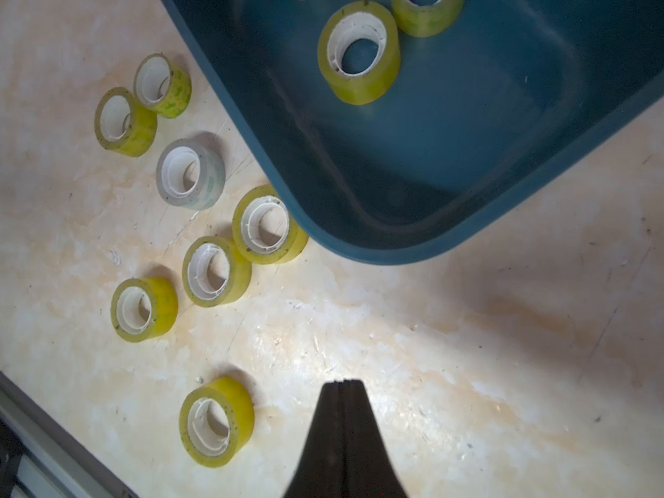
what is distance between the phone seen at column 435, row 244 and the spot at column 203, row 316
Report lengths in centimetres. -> not in frame
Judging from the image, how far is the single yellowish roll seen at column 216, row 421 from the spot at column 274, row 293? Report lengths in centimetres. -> 9.9
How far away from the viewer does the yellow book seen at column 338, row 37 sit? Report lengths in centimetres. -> not in frame
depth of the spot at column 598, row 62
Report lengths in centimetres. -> 13.3
